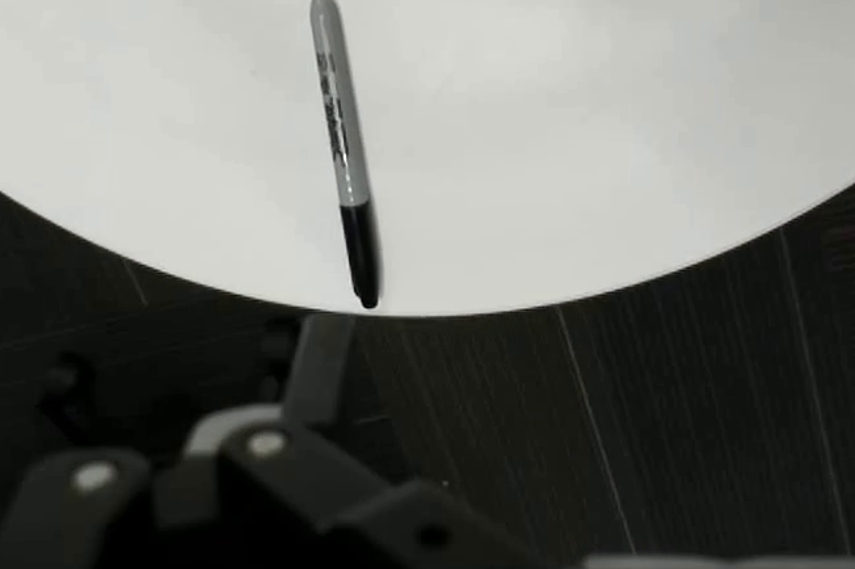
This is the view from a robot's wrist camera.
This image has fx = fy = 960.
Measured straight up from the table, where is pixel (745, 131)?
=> It's 0.0 centimeters up.
